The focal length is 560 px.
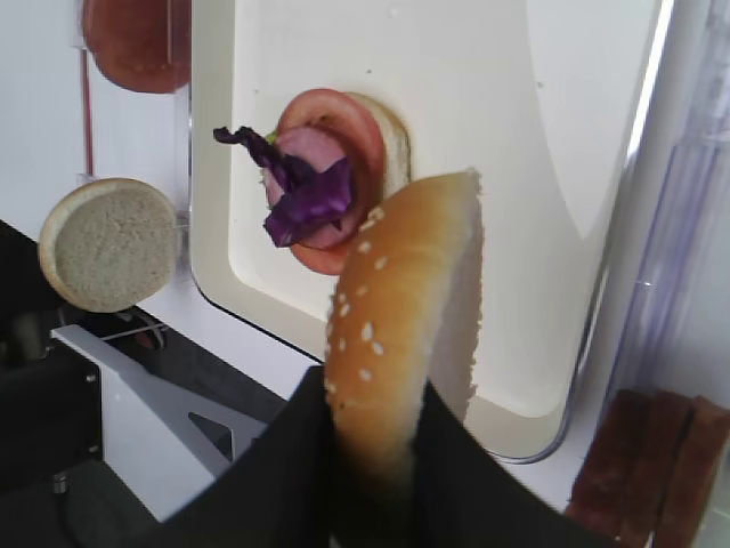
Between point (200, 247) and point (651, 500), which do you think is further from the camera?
point (200, 247)

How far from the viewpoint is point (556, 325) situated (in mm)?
241

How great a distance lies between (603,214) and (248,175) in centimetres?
21.6

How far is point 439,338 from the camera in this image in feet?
0.31

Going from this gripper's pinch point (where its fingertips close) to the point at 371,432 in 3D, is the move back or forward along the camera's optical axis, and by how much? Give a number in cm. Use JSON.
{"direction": "back", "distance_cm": 3.1}

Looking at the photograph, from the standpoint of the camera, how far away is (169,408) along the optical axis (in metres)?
0.48

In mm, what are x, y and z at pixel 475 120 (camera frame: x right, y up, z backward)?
(47, 61, -248)

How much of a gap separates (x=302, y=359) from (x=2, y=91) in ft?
1.47

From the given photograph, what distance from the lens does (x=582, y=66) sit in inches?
8.54

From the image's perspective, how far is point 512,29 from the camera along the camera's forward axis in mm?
231

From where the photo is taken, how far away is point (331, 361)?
0.319 feet

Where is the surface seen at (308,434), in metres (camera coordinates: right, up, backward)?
(-0.010, -0.028, -0.089)

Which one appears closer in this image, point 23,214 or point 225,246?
point 225,246

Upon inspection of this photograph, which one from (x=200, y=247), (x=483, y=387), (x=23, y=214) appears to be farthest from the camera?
(x=23, y=214)

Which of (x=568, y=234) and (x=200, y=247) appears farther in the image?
(x=200, y=247)

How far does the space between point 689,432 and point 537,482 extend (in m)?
0.11

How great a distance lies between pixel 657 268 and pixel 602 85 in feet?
0.24

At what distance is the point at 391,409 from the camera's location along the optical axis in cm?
8.8

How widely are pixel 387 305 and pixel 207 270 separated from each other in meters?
0.30

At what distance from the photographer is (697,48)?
0.19 m

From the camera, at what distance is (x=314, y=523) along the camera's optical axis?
0.277ft

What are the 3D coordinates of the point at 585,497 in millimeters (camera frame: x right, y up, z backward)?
(71, -79, -185)

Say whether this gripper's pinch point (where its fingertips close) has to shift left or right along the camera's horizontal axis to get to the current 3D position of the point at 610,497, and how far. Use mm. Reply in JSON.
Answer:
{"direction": "right", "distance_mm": 77}

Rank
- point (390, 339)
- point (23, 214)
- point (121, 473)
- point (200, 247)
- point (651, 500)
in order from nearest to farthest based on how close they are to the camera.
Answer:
point (390, 339) < point (651, 500) < point (200, 247) < point (121, 473) < point (23, 214)

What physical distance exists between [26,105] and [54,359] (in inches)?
9.57

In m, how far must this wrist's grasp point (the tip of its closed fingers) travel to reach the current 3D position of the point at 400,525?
0.03

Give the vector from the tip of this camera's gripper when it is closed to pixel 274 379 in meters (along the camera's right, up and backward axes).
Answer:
(-0.063, -0.049, -0.255)
